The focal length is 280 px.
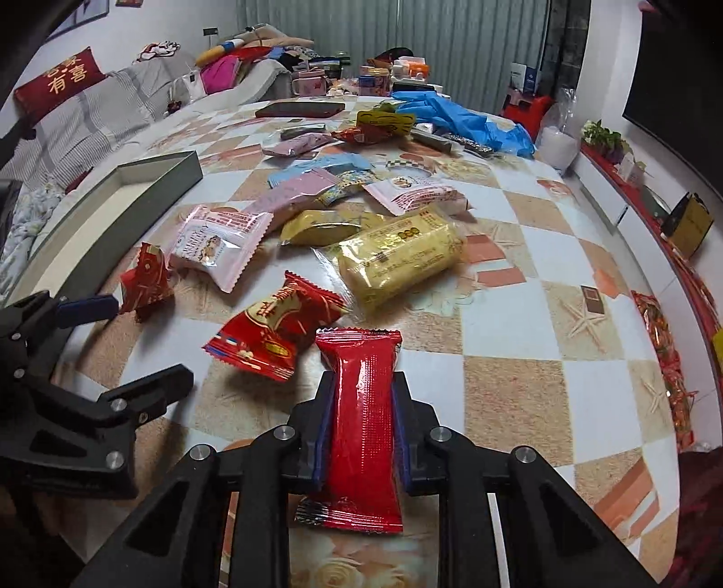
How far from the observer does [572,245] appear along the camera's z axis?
19.4 cm

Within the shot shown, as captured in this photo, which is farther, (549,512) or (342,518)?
(342,518)

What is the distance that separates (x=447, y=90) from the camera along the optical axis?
7.384 ft

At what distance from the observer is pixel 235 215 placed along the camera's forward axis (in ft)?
0.532

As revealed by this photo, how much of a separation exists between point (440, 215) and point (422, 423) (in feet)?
0.433

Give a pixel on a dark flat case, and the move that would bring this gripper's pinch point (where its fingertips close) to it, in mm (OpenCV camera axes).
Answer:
(298, 109), offset (-118, -391, 262)

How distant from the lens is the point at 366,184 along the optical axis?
0.217 m

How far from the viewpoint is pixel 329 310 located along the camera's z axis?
14.1 centimetres

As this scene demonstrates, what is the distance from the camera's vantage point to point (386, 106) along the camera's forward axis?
35.7cm

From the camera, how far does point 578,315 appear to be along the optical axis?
0.152m

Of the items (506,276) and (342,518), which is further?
(506,276)

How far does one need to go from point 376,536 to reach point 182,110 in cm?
191.6

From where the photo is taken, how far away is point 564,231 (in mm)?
205

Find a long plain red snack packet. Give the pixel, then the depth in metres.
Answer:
(364, 434), 0.094 metres

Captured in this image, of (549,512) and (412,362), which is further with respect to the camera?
(412,362)

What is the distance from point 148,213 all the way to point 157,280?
125 mm

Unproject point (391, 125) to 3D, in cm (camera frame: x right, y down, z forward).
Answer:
(3.2, -22.2, 28.1)

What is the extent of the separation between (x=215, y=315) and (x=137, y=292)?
52 millimetres

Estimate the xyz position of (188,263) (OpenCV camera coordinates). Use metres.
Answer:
(-0.115, -0.030, 0.155)
